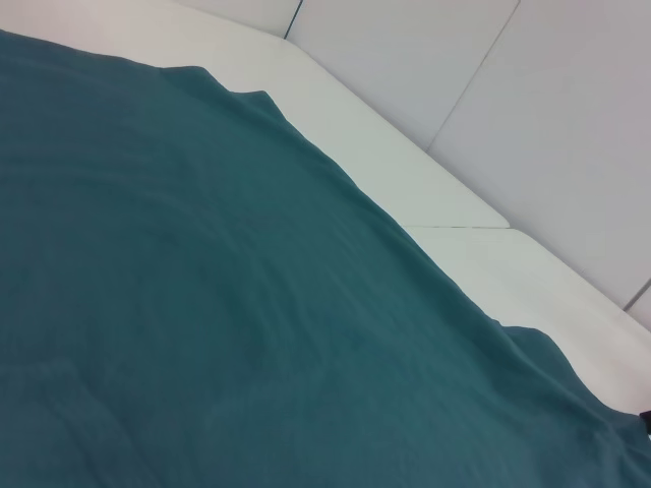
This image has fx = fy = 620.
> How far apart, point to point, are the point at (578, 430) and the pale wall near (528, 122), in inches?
20.7
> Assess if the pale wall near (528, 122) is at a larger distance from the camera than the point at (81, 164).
Yes.
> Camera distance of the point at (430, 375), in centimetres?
44.4
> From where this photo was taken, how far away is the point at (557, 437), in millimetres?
449
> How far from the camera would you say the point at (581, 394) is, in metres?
0.513
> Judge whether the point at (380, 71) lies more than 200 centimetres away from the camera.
No.
